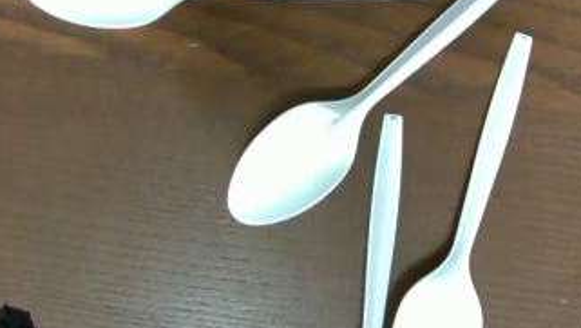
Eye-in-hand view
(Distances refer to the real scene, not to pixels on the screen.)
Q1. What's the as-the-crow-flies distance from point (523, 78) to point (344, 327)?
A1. around 13.3 cm

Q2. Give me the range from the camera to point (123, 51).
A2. around 25.0 cm

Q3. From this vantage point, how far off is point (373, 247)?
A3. around 25.3 cm

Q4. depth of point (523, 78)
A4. around 25.2 cm

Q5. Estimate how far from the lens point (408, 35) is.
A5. around 25.1 cm

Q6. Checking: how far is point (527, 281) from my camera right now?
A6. around 25.6 cm

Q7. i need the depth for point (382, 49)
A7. around 25.1 cm

